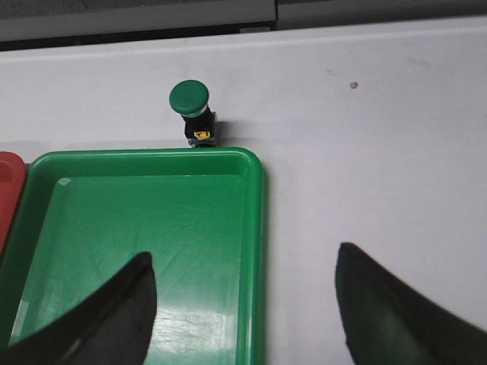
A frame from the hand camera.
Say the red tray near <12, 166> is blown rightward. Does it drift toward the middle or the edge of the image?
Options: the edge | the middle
the middle
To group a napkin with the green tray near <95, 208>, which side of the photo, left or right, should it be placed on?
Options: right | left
left
